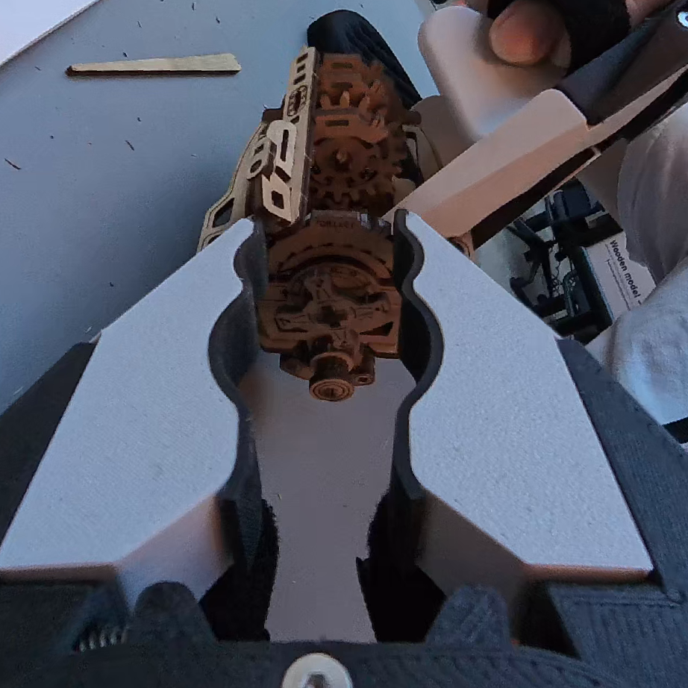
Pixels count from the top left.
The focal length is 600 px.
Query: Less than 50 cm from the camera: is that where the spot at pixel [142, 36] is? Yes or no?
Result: yes
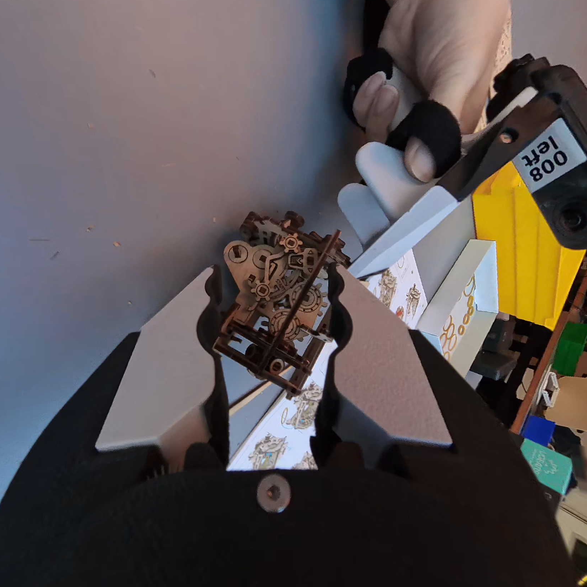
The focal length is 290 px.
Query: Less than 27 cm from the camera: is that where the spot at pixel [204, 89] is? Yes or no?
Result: yes
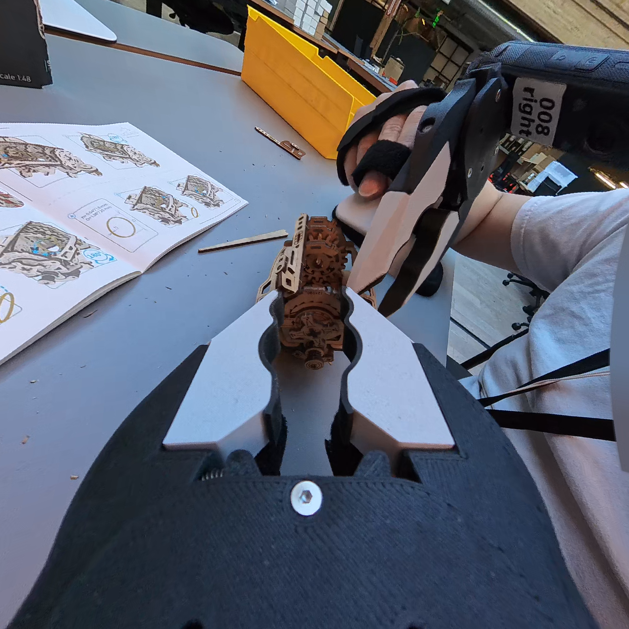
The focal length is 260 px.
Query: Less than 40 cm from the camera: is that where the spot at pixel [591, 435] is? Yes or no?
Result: yes
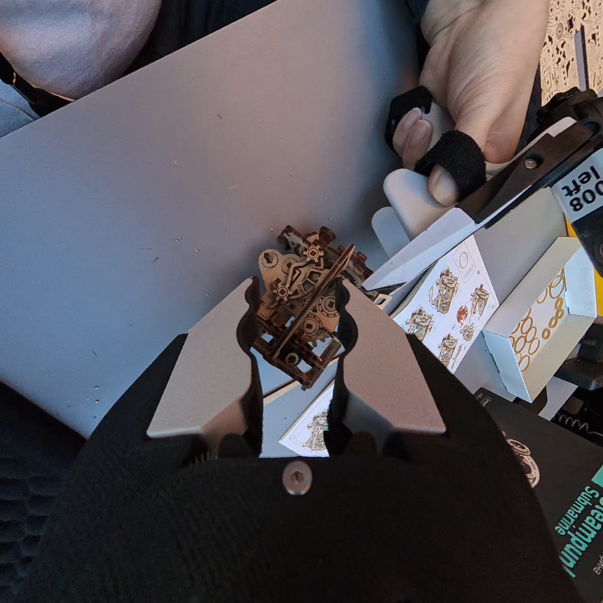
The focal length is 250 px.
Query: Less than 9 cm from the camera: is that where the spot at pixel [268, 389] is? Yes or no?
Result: no
